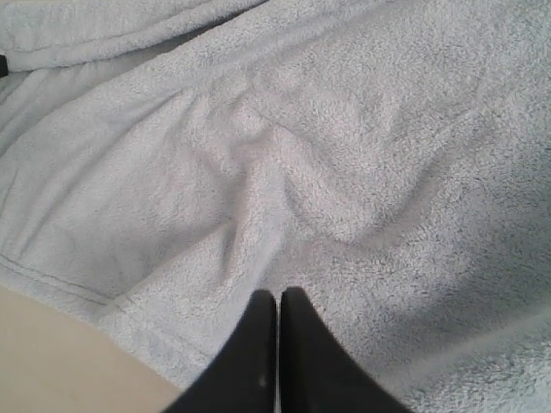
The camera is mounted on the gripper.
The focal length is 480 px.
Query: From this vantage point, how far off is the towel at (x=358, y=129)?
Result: roughly 271 millimeters
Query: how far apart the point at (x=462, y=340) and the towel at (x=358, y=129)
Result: roughly 122 millimeters
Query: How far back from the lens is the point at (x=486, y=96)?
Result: roughly 240 millimeters
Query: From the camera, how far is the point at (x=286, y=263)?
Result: roughly 270 millimeters
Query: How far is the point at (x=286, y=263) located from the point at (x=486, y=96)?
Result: roughly 136 millimeters
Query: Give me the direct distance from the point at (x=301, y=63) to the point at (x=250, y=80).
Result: roughly 39 millimeters
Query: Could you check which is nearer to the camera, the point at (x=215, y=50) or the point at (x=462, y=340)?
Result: the point at (x=462, y=340)
